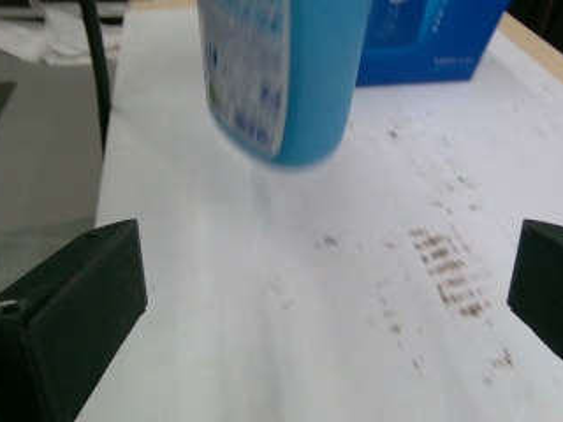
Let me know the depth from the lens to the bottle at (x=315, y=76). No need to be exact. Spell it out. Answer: fifteen centimetres
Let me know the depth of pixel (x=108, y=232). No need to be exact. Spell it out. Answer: nine centimetres
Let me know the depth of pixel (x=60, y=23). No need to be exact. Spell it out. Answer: one hundred fifty-seven centimetres
